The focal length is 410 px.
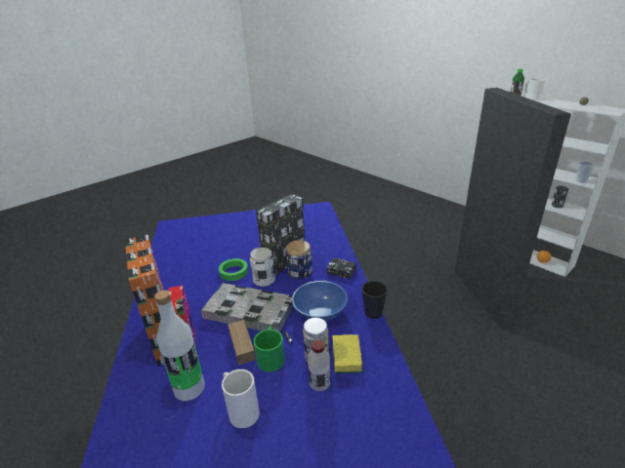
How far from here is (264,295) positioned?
1.283 meters

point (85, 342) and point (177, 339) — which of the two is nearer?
point (177, 339)

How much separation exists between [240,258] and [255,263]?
0.216m

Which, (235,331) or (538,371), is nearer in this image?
(235,331)

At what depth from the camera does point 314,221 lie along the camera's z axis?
1.749m

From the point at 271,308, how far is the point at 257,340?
0.527ft

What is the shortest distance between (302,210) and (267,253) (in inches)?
7.87

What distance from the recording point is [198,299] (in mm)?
1334

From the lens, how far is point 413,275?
260.4 centimetres

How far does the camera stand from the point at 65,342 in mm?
2222

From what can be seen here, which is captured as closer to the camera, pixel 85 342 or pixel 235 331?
pixel 235 331

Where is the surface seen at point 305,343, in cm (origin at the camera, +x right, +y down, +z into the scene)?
(-1.9, 27.7, 103.7)

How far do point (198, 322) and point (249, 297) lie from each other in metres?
0.167

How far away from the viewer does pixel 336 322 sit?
1.218 m

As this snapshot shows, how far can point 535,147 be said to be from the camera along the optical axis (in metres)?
1.734

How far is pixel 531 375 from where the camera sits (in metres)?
1.908

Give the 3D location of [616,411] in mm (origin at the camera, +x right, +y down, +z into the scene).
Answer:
(1284, 752, 1733)
